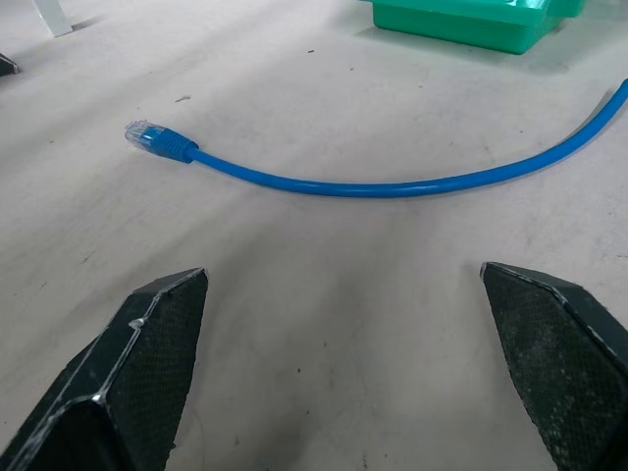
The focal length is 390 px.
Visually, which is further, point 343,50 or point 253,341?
point 343,50

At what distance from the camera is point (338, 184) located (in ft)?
0.448

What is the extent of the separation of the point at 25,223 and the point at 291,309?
0.385 feet

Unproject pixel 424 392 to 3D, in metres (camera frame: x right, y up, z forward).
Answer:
(0.026, -0.036, 0.088)

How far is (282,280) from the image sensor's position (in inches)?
4.51

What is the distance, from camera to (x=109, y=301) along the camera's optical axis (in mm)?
117

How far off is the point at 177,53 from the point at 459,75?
176 millimetres

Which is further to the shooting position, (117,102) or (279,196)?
(117,102)

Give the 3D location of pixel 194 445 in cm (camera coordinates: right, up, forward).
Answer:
(-2.5, -4.7, 8.6)

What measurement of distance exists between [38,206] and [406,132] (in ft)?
0.497

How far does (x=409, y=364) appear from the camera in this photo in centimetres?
9.3

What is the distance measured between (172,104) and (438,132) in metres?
0.133

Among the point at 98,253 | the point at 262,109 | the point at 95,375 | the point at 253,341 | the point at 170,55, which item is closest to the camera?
the point at 95,375

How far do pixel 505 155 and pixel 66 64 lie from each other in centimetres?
28.5

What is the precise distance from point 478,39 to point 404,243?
5.42 inches

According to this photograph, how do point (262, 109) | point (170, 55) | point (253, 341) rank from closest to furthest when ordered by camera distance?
point (253, 341) < point (262, 109) < point (170, 55)

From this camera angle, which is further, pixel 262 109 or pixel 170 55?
pixel 170 55

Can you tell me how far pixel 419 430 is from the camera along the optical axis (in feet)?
0.271

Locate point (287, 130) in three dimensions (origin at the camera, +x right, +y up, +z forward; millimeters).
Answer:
(-9, 45, 167)

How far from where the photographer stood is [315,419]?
0.292 feet

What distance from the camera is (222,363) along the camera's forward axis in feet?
0.325

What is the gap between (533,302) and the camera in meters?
0.078

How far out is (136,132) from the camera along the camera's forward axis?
0.175 metres
